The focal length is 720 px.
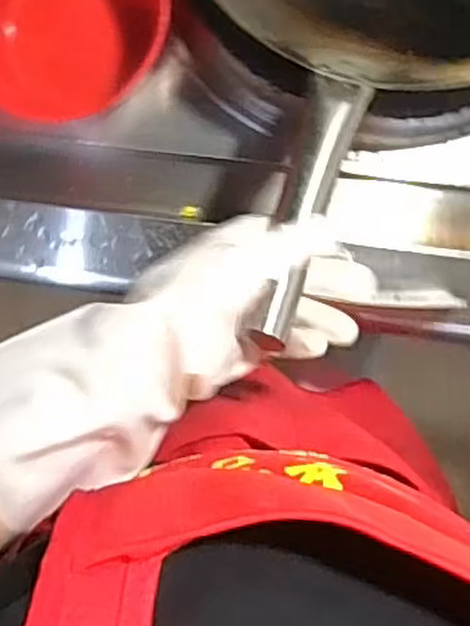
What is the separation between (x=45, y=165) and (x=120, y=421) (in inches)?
14.52

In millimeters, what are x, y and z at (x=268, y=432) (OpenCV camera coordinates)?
(20, 73, 493)

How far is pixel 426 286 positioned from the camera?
64.9 centimetres

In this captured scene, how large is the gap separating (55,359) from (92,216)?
0.275m

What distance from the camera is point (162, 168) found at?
2.264 feet

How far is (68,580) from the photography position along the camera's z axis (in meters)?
0.223

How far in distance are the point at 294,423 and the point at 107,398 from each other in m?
0.157

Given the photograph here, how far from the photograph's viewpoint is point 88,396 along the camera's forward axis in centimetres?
39.9

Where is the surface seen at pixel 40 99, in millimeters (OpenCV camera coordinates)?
(-186, -202, 652)

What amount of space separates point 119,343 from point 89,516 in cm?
16.0

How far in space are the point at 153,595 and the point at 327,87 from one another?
1.282ft

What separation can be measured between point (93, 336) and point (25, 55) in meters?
0.361

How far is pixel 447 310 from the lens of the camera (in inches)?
25.15

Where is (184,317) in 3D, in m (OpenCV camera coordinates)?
(-0.029, 0.001, 0.408)

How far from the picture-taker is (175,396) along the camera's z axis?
0.418 metres

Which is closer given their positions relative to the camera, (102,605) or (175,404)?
(102,605)

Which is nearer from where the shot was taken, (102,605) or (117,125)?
(102,605)

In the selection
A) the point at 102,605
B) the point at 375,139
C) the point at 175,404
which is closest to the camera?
the point at 102,605

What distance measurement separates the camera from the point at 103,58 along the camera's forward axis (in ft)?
2.136

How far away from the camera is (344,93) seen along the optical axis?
51.3 centimetres

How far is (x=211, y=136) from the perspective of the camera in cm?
66.7

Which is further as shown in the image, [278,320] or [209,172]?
[209,172]

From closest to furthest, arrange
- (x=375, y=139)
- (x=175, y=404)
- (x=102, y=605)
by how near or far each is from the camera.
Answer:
1. (x=102, y=605)
2. (x=175, y=404)
3. (x=375, y=139)
